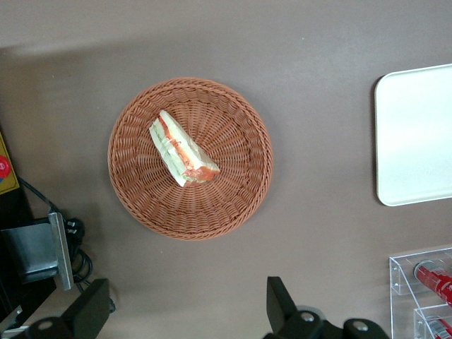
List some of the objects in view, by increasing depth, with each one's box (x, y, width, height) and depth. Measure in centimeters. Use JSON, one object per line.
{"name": "wrapped sandwich", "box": [149, 110, 71, 77], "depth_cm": 42.7}
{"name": "red emergency stop button", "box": [0, 155, 11, 24], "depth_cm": 49.8}
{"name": "brown wicker basket", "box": [108, 78, 165, 162], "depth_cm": 51.2}
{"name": "white tray", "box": [375, 64, 77, 142], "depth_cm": 53.0}
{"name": "red soda can", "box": [414, 260, 38, 46], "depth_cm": 56.9}
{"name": "clear acrylic rack", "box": [389, 246, 63, 93], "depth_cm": 63.1}

